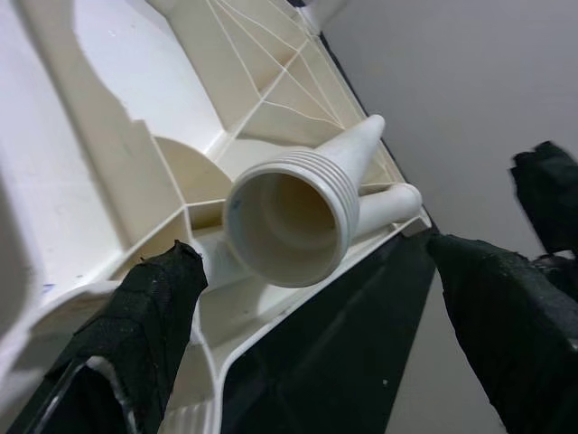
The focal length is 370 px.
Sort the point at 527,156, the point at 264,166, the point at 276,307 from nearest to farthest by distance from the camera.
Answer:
1. the point at 264,166
2. the point at 276,307
3. the point at 527,156

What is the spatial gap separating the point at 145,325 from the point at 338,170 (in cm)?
7.4

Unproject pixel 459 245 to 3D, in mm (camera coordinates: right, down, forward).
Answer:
(41, 7, 91)

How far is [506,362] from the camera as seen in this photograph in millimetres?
71

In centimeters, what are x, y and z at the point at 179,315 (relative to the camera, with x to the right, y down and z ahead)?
(-2.6, 2.2, 8.3)

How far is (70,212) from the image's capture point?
128 millimetres

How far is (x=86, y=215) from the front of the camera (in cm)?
13.2

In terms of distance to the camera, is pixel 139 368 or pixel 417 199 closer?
pixel 139 368

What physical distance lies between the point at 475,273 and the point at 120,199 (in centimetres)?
12.2

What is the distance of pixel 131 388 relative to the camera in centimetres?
6.3

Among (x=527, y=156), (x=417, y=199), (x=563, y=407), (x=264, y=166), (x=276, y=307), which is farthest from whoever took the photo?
(x=417, y=199)

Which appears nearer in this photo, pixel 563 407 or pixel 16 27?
pixel 563 407

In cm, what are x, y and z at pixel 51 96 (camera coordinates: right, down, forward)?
(-9.6, -4.8, 14.5)

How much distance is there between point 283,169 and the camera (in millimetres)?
115

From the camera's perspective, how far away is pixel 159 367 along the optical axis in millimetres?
73

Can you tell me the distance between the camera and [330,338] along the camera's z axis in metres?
0.199

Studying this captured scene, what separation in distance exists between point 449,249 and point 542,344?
34 mm

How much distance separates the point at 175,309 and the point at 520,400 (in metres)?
0.069

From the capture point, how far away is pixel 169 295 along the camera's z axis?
77 mm

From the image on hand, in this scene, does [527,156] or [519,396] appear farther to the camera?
[527,156]

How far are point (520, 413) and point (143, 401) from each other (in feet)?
0.225

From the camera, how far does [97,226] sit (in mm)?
134

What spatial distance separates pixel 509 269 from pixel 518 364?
1.7 cm
